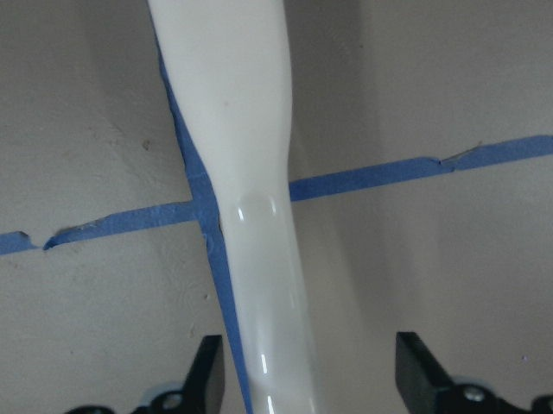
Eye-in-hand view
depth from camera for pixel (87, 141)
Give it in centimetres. 17.4 cm
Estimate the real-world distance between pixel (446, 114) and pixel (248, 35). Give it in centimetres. 10.3 cm
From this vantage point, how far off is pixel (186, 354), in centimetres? 20.9 cm
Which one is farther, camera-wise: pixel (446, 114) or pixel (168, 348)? Pixel (168, 348)
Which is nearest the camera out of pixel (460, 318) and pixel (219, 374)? Pixel (219, 374)
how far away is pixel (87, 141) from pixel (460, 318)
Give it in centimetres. 20.0 cm
